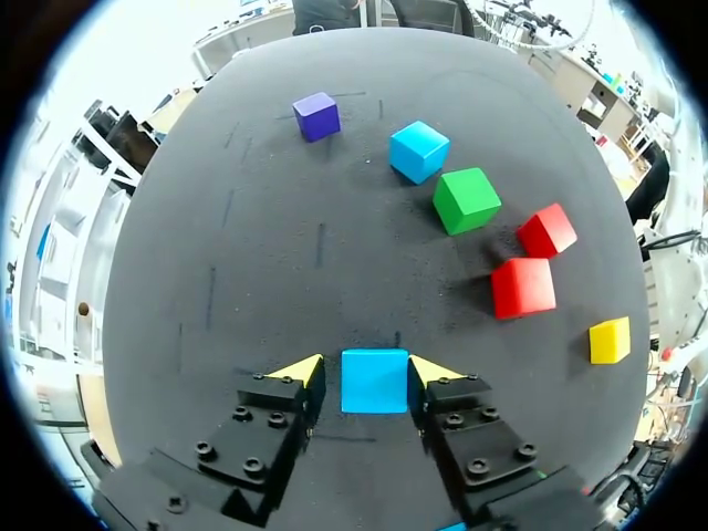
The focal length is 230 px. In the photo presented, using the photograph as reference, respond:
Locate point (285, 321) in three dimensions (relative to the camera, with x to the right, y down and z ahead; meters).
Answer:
(-0.048, 0.031, 0.136)

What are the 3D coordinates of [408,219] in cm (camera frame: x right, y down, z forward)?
(3.0, -3.4, 15.1)

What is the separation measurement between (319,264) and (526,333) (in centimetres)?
14.5

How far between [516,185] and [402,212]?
0.108m

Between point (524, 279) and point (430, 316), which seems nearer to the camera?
point (524, 279)

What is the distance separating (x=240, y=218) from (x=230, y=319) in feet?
0.253

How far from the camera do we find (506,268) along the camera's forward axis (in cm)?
11.6

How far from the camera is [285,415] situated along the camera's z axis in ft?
0.208

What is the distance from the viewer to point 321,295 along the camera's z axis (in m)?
0.140

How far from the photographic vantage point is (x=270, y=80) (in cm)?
23.2

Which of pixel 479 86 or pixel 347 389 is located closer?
pixel 347 389

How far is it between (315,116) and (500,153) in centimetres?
16.6

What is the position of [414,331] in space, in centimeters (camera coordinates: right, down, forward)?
(2.9, 3.5, 13.0)

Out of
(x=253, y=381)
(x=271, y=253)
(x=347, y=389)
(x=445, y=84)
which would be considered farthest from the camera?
(x=445, y=84)

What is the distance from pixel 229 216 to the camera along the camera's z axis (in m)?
0.161

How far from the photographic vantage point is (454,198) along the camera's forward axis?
0.402 ft

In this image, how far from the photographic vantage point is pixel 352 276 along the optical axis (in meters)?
0.142

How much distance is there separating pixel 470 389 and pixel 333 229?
123mm

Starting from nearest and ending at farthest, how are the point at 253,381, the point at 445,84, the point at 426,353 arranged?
the point at 253,381, the point at 426,353, the point at 445,84

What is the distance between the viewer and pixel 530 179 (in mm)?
159

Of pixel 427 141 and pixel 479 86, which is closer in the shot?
pixel 427 141

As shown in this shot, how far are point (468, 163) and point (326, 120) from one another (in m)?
0.123

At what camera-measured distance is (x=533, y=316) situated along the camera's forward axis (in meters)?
0.127
